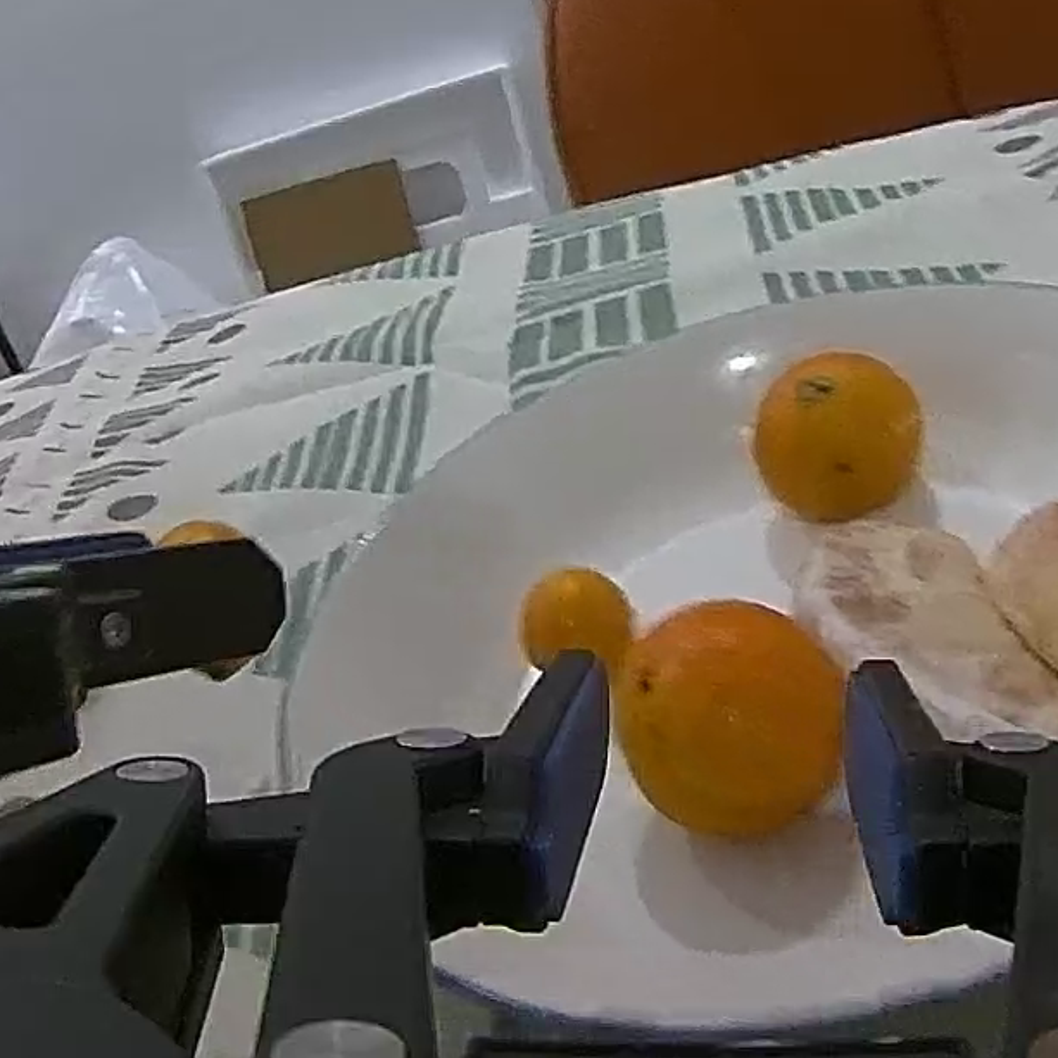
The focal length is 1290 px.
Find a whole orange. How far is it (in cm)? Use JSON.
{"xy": [727, 696], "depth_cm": 21.3}
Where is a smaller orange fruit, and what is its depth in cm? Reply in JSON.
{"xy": [841, 423], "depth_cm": 28.6}
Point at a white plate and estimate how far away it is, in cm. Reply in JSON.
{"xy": [1051, 392], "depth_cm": 28.8}
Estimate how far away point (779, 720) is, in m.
0.211
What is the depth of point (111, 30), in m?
1.671
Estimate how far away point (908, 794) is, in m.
0.096
